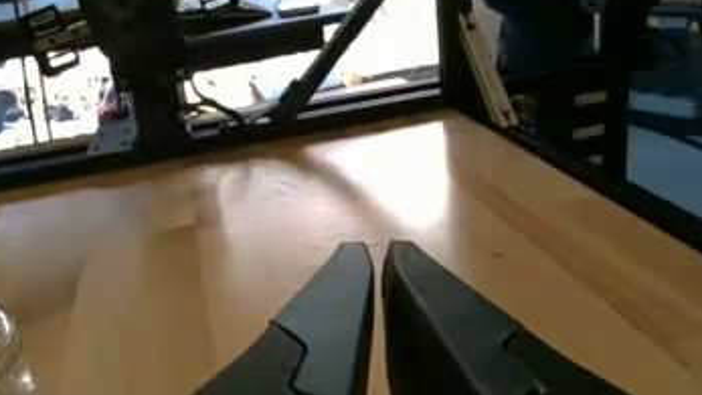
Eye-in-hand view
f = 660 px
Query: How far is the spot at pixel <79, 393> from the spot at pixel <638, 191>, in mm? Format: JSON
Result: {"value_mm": 444}
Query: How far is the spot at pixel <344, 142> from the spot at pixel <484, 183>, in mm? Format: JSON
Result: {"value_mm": 194}
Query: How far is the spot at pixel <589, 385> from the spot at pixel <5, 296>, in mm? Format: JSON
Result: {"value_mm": 515}
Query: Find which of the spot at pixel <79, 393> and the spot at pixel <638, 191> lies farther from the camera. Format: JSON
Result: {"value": "spot at pixel <638, 191>"}
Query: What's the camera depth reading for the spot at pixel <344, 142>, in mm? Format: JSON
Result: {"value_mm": 743}
